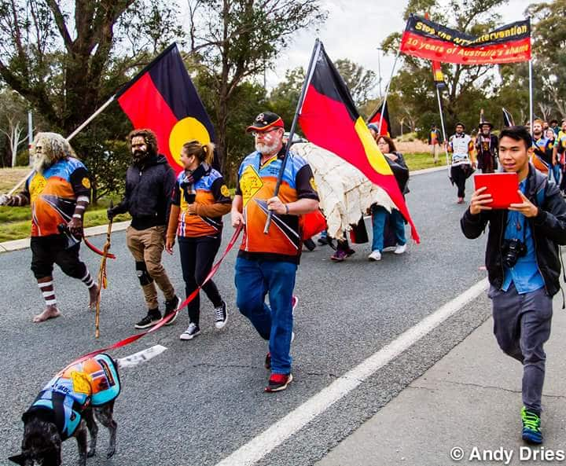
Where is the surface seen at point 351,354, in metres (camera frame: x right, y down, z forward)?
(0.53, 0.93, 4.83)

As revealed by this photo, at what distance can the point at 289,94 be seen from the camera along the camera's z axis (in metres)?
45.6

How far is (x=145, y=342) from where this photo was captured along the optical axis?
538cm

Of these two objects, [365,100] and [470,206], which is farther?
[365,100]

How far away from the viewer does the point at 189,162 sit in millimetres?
5312

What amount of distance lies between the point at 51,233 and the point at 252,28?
619 inches

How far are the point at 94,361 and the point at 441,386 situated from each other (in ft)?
7.36

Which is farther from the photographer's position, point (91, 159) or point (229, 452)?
point (91, 159)

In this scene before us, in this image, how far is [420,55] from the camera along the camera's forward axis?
1223 centimetres

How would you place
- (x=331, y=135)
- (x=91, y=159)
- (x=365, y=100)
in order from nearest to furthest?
(x=331, y=135)
(x=91, y=159)
(x=365, y=100)

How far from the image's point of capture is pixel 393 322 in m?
5.60

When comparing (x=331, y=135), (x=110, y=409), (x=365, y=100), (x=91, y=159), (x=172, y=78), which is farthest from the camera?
(x=365, y=100)

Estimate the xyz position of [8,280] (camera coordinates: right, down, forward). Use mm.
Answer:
(-3424, 588, 7887)

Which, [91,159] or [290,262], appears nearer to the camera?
[290,262]

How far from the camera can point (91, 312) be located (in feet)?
20.7

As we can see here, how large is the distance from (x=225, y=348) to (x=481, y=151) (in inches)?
373

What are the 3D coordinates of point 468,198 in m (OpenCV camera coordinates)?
(4.18, -0.78, 14.29)

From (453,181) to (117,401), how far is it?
35.7ft

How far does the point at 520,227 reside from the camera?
3520 mm

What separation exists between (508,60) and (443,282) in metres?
7.25

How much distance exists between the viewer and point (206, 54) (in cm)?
2148

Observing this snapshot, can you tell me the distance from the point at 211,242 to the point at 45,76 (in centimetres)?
1206

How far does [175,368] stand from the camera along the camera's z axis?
15.5 ft
